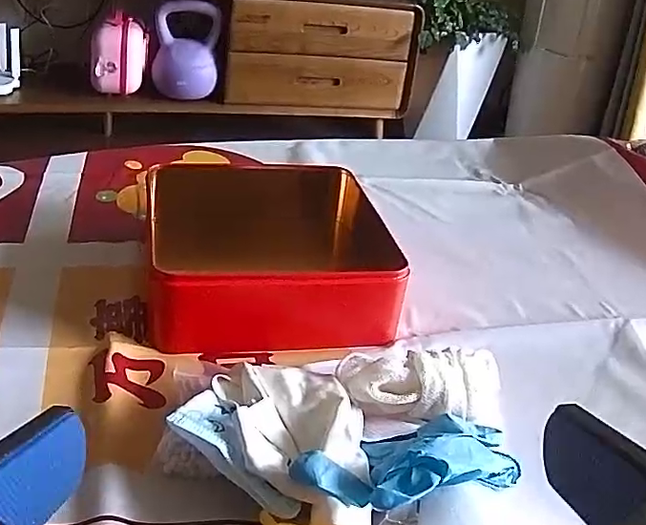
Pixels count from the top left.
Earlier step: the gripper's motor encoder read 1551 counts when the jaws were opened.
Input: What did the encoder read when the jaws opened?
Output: The encoder read 1551 counts.
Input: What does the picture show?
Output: An open red tin with a gold-coloured inside sits on a covered table, with a pile of white and blue fabric items in front of it and a gripper's jaws at either side.
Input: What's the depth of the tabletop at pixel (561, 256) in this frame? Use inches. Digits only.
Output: 26.4
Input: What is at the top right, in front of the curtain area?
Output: It is a leafy green plant in a tall white angular planter.
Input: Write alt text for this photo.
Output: A gripper approaches a bundle of white and blue cloth items beside an empty red tin.
